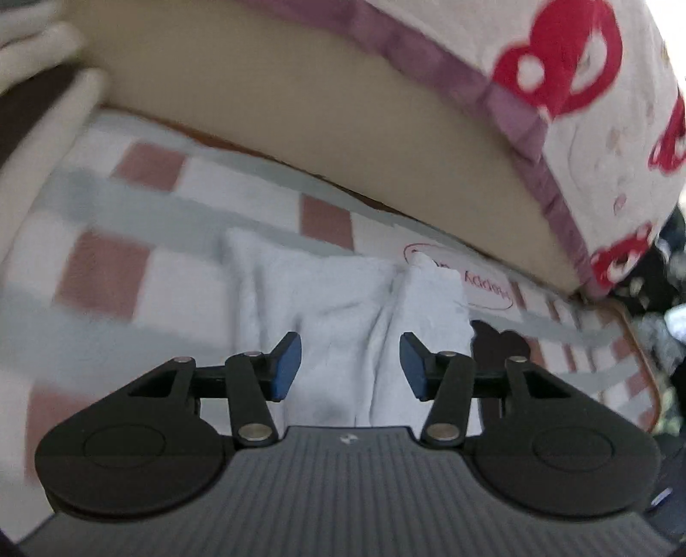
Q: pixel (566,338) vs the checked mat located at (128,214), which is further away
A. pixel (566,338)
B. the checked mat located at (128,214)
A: A.
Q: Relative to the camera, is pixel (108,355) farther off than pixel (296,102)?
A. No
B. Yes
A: A.
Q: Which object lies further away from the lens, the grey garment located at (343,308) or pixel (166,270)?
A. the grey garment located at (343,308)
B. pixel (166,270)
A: A.
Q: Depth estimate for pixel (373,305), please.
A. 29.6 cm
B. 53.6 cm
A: A.
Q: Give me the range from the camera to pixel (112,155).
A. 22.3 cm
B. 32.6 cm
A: A.
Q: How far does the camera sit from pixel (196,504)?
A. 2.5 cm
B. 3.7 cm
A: B.
